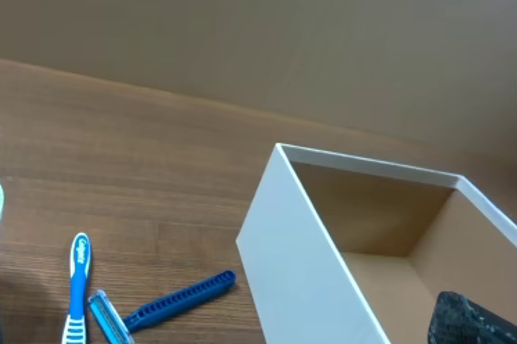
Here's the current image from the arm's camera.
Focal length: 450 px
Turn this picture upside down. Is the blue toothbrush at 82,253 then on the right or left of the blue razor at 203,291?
right

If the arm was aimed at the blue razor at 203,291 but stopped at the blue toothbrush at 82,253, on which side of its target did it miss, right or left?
left

